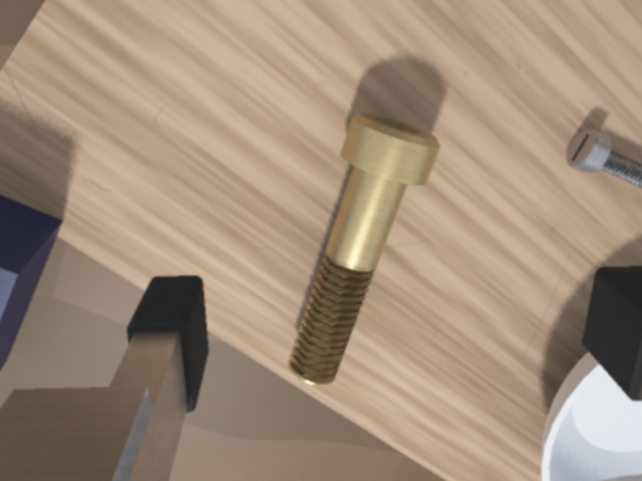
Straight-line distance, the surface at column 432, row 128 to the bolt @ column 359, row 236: 5.0 centimeters.
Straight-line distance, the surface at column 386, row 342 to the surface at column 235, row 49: 13.1 centimeters.
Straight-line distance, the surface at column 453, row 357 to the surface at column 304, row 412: 6.9 centimeters.
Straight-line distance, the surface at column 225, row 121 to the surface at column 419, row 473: 18.8 centimeters.
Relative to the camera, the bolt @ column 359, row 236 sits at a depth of 19.6 centimeters.
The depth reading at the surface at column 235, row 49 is 19.1 centimeters.
